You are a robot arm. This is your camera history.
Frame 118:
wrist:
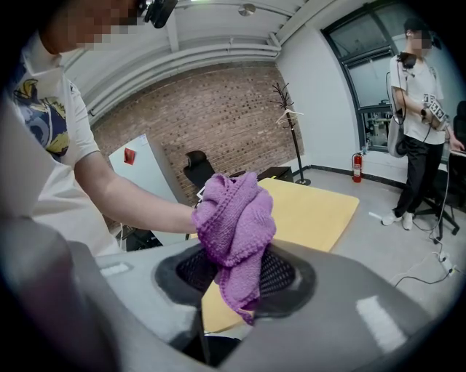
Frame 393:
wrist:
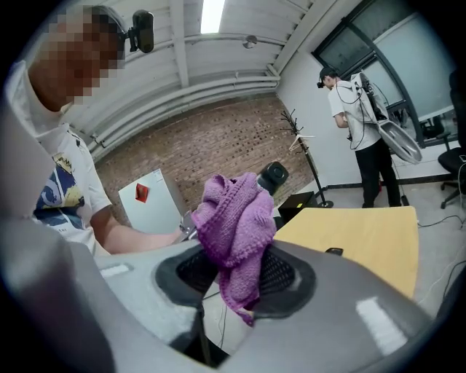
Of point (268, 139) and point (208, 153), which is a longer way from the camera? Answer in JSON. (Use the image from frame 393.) {"answer": "point (268, 139)"}
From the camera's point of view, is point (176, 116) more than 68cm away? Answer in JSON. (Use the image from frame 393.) {"answer": true}
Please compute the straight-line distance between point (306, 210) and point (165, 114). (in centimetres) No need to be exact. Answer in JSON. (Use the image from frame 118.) {"answer_cm": 203}
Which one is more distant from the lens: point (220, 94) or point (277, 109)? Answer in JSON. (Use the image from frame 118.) {"answer": "point (277, 109)"}
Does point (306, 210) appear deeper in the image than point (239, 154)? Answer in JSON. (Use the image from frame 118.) {"answer": false}
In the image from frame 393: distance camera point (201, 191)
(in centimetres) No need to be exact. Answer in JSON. {"answer_cm": 157}
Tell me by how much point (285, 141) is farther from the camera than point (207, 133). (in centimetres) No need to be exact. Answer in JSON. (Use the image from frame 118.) {"answer_cm": 41}
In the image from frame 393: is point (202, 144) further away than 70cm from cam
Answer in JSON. {"answer": true}
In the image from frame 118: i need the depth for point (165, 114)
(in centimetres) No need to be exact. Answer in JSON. {"answer_cm": 133}
